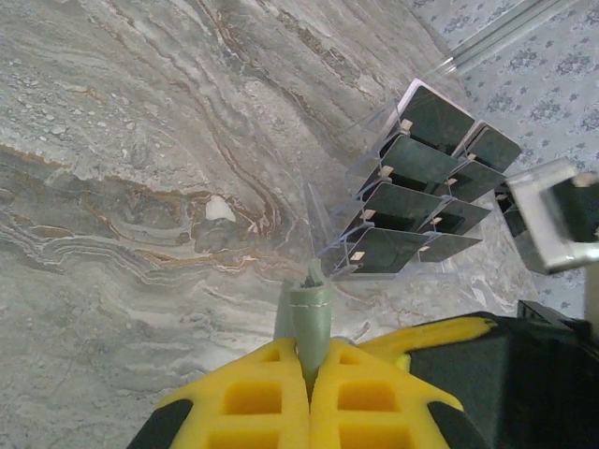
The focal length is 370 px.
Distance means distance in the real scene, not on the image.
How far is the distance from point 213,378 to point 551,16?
34.04 inches

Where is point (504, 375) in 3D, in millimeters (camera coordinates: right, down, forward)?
(71, 53, 128)

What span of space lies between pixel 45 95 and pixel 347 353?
0.671ft

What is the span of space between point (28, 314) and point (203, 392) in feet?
0.445

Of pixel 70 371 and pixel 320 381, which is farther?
pixel 70 371

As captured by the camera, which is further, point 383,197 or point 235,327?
point 383,197

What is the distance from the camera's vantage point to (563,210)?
0.131 meters

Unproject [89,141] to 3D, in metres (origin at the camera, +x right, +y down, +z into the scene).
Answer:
(-0.116, -0.045, 0.197)

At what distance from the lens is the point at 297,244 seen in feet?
0.905

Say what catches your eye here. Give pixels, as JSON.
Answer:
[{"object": "clear slotted rack", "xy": [360, 154]}]

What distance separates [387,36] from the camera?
0.533m

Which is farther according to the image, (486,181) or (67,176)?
(486,181)

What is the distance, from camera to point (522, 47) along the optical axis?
706mm

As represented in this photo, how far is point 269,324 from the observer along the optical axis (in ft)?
0.777

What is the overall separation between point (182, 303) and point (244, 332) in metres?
0.043

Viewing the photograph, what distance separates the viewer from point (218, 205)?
240mm

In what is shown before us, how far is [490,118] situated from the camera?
74.5cm

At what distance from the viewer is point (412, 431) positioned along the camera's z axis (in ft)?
0.181
